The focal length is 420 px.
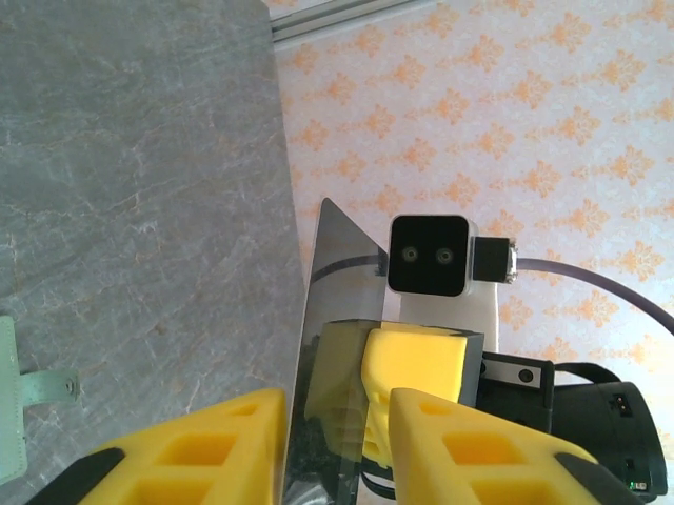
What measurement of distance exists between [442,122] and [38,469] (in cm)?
67.4

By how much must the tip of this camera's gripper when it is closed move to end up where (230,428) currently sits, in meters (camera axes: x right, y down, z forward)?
(-0.019, -0.005, -0.023)

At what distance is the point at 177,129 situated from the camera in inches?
17.89

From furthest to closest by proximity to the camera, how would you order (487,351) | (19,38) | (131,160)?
(131,160)
(19,38)
(487,351)

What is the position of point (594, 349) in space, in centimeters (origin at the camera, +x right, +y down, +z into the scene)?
(40.3, 14.8, 63.0)

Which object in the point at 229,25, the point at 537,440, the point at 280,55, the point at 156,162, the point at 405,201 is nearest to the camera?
the point at 537,440

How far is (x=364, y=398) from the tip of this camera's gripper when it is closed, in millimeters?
35

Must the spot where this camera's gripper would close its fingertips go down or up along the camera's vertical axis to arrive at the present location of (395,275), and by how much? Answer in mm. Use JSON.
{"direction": "up", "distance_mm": 23}

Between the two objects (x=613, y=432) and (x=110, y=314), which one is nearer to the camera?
(x=613, y=432)

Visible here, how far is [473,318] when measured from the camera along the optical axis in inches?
8.00

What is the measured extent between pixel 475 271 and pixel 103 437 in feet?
1.040

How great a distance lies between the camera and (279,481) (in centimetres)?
8.4

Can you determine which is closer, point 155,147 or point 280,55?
point 155,147

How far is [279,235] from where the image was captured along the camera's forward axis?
0.664 meters

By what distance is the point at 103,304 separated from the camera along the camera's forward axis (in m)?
0.343

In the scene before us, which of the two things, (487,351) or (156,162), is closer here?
(487,351)

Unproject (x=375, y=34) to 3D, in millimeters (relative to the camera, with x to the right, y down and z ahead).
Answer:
(76, -385, 721)

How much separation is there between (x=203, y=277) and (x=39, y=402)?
0.687 ft

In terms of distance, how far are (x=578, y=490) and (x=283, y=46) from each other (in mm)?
846

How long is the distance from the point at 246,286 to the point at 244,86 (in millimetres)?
294

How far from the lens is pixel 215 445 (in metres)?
0.071

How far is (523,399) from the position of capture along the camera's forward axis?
0.176 metres

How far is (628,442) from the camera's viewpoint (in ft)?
0.675

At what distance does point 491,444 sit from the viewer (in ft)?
0.229

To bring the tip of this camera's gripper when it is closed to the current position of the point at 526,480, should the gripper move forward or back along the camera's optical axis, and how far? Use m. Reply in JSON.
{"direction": "back", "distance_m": 0.036}

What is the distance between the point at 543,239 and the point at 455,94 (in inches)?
10.89

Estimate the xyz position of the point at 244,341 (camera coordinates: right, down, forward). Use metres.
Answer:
(-0.113, 0.115, 0.539)
